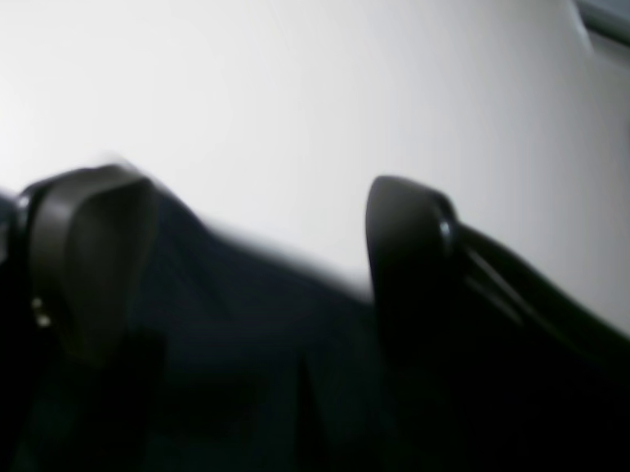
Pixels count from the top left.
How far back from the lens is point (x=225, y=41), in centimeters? 33.5 cm
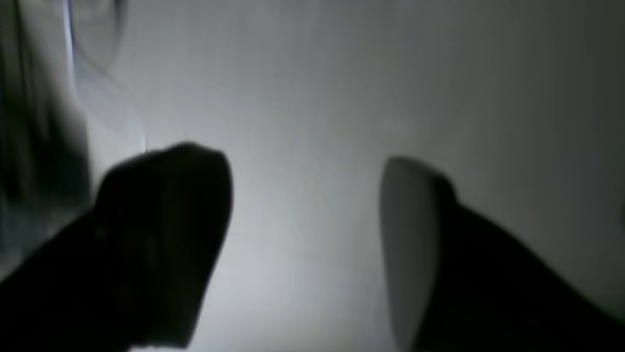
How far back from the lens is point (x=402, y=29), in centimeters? 23.5 cm
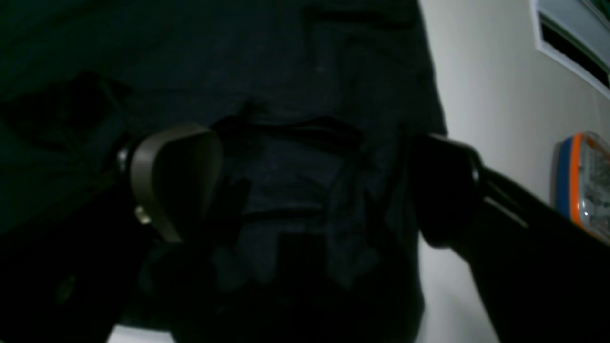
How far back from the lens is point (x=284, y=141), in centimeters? 23.4 cm
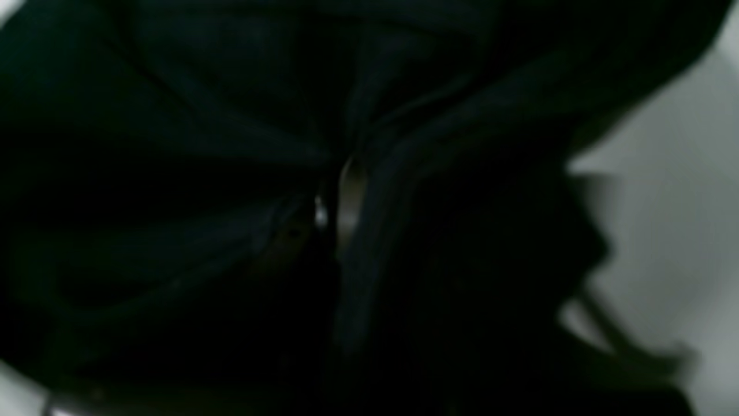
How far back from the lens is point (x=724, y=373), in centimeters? 10.9 cm
